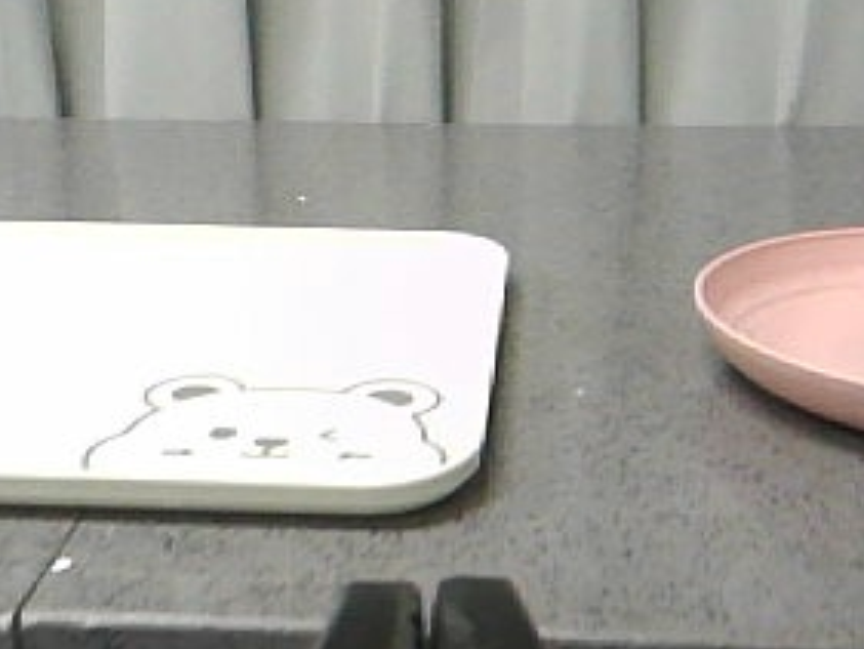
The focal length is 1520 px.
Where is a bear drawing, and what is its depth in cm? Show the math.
Position in the image: (207, 419)
Edges: (133, 421), (419, 421)
Apparent size = 419 - 133 = 286 px
True size ~ 9.5 cm
Distance = focal length * true size / apparent size = 1520 * 9.5 / 286 = 50.5 cm
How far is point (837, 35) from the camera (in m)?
0.960
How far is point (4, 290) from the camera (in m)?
0.645
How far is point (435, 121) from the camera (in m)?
1.001
